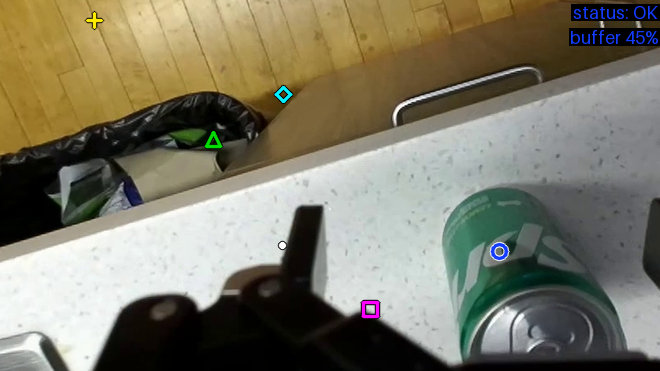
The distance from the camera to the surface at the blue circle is 231 mm.
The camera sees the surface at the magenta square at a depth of 319 mm.
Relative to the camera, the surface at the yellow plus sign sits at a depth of 1197 mm.
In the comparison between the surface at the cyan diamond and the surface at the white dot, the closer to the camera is the surface at the white dot.
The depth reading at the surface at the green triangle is 745 mm.
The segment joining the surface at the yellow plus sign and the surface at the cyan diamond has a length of 393 mm.
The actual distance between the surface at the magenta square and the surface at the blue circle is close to 106 mm.
